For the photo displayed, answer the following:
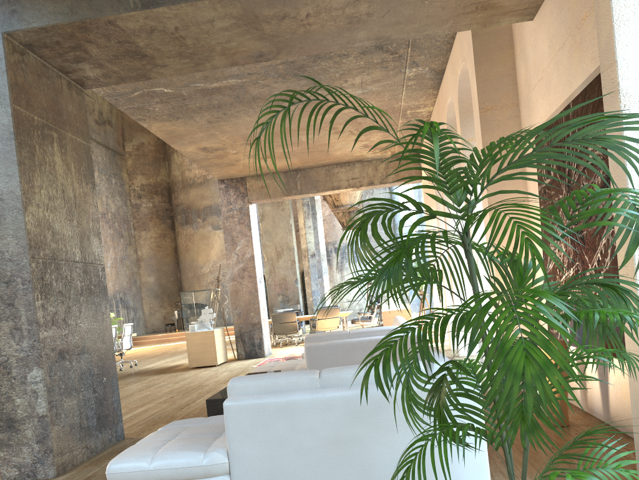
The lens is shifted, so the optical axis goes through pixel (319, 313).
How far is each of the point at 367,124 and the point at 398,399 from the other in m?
7.07

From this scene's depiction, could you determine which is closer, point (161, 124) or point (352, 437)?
point (352, 437)

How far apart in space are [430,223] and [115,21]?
823 centimetres

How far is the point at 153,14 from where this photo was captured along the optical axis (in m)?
3.93

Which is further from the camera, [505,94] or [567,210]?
[505,94]

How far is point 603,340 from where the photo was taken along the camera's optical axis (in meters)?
2.34

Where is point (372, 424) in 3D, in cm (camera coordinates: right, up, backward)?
(28, -57, -284)

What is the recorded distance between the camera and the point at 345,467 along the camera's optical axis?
286 centimetres

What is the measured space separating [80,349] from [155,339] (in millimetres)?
19425

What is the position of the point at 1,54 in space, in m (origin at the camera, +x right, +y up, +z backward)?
(-2.31, 1.88, -3.98)

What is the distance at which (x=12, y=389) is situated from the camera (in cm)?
407

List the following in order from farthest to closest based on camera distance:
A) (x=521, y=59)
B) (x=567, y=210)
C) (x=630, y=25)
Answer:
1. (x=521, y=59)
2. (x=630, y=25)
3. (x=567, y=210)

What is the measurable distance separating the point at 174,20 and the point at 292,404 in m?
3.03

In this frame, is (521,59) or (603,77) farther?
(521,59)

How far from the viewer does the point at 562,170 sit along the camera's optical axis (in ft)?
13.6

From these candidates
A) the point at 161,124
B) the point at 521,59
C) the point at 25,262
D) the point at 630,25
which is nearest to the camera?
the point at 630,25

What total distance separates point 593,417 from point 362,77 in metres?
4.96

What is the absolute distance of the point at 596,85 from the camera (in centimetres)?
344

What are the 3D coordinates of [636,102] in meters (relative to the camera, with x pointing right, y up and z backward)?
(1.42, 0.95, -2.45)

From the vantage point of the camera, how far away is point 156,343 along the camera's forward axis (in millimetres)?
23040

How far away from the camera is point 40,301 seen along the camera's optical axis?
4091mm

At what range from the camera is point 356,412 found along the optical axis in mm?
2844

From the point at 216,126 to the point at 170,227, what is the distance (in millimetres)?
19875
